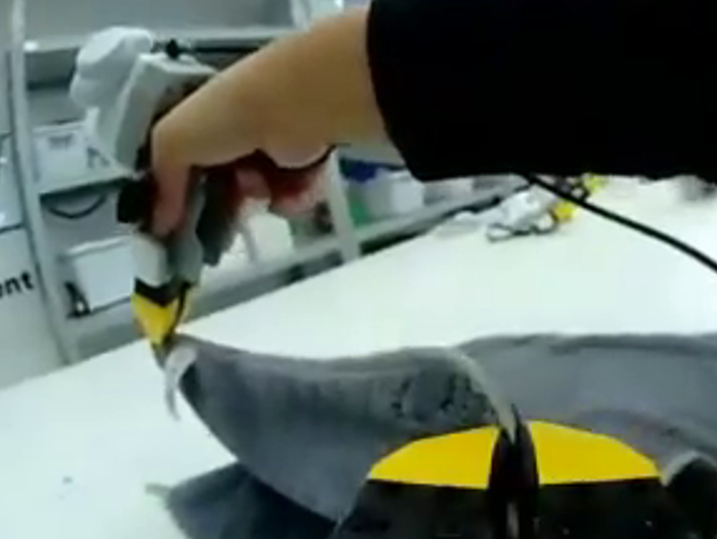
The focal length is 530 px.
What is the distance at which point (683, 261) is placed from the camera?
0.584 metres

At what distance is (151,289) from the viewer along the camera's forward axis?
331 millimetres

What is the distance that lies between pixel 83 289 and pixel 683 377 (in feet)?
7.714

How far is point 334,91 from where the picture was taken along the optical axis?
213 millimetres

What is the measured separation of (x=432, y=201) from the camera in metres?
3.519

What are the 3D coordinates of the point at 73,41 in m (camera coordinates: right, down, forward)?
(-1.274, -0.868, 1.889)

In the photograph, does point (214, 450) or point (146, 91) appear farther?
point (214, 450)

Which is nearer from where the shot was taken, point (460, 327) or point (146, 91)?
point (146, 91)

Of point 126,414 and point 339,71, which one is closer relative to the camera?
point 339,71

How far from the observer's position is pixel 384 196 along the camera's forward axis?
3.300 metres

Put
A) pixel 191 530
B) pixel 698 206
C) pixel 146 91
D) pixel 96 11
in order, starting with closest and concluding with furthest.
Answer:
pixel 146 91, pixel 191 530, pixel 698 206, pixel 96 11

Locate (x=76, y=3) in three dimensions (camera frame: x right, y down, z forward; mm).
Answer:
(-1693, -1347, 2431)

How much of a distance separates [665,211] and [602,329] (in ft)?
1.929

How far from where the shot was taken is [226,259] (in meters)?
2.680

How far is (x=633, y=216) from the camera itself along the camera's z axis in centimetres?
96.6

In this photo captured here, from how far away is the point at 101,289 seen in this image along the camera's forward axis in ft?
7.279

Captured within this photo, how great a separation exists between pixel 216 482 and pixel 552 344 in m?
0.313

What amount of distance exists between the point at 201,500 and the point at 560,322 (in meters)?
0.391

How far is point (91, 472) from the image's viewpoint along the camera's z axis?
1.474 feet

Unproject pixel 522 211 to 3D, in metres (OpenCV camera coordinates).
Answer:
(0.363, -0.126, 1.137)

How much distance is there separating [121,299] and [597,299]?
221.1 cm

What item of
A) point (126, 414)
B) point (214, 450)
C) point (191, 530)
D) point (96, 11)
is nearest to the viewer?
point (191, 530)

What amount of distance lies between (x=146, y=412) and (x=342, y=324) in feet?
1.057
